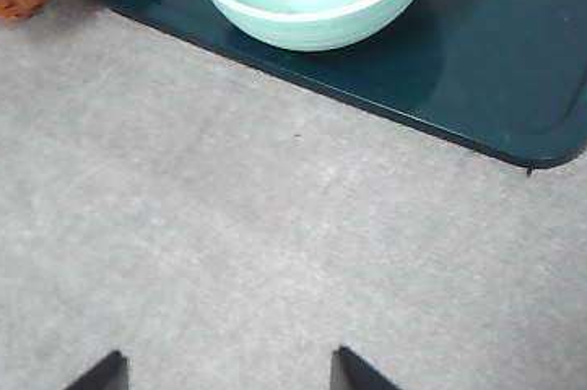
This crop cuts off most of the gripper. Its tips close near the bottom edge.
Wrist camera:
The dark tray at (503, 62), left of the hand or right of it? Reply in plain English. Pretty sure it's right.
